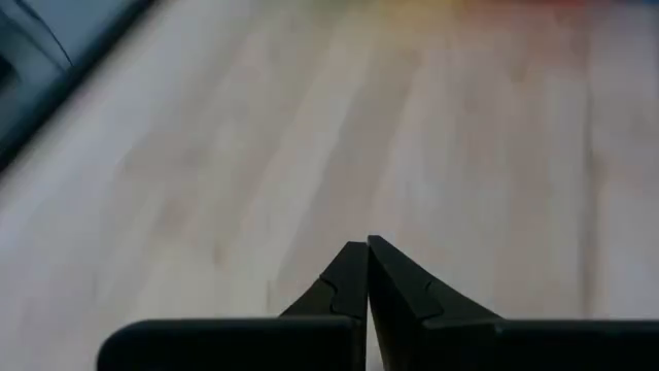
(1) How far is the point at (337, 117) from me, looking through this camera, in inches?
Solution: Somewhere near 11.3 in.
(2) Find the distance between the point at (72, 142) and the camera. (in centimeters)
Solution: Its depth is about 32.6 cm.
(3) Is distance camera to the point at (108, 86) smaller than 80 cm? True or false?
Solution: true
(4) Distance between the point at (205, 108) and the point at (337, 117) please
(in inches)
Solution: Looks like 5.2 in.
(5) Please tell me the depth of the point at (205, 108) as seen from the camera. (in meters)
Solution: The point at (205, 108) sits about 0.319 m away.
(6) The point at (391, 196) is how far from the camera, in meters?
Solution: Depth: 0.245 m.
